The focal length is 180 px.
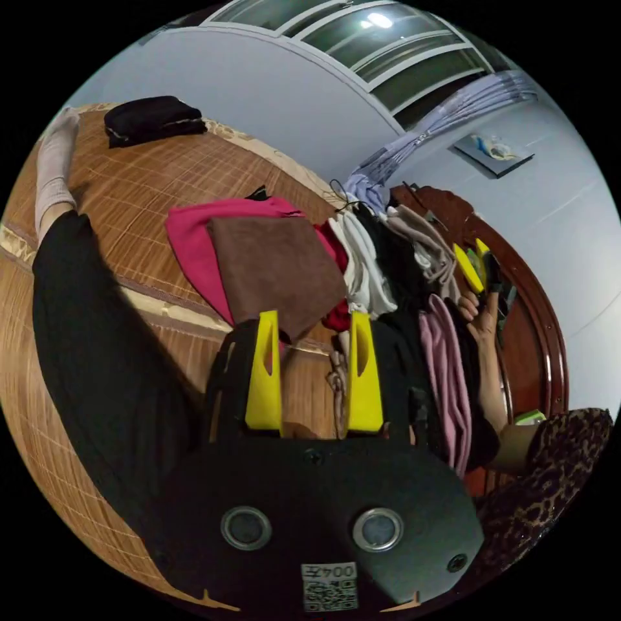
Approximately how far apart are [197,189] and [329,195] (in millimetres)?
743

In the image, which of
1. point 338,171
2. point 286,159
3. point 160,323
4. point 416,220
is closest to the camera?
point 160,323

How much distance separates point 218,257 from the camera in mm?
296

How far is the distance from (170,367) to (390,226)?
631 millimetres

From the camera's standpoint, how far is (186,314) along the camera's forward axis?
0.899 feet

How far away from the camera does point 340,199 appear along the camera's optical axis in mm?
960

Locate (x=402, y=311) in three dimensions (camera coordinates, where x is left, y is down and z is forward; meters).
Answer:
(-0.215, -0.009, 0.412)

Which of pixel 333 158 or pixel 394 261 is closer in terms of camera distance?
pixel 394 261

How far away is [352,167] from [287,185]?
1130 millimetres

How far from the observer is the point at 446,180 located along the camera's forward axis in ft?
3.21

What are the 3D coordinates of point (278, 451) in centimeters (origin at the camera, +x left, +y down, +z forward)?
(1.1, 4.3, 4.7)

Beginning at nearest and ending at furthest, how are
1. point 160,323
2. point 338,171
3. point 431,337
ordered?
1. point 160,323
2. point 431,337
3. point 338,171

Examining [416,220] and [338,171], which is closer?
[416,220]

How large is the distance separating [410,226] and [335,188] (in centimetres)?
75.0

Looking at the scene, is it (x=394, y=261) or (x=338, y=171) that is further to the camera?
(x=338, y=171)

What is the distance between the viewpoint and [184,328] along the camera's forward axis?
0.26 metres

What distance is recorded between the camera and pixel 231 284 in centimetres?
29.4

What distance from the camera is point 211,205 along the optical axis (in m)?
0.30

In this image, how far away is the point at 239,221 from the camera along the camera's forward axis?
0.32 meters

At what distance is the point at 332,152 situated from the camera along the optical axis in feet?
3.94

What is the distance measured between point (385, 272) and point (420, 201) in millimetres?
1086

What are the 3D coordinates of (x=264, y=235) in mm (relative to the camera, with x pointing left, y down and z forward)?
(103, -168, 352)

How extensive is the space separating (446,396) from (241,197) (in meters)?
0.73
